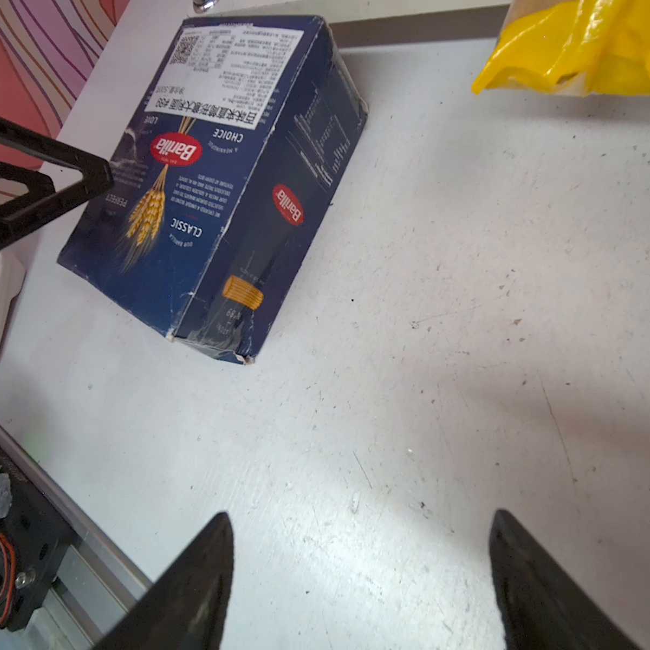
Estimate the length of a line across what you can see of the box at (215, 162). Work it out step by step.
Actual size ≈ 15.3 cm
Endpoints: (132, 118), (322, 219)
Size in the image = sqrt((322 - 132)^2 + (219 - 118)^2) = 215 px
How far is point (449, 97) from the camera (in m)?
0.255
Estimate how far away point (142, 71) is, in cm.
43.4
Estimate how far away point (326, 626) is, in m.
0.191
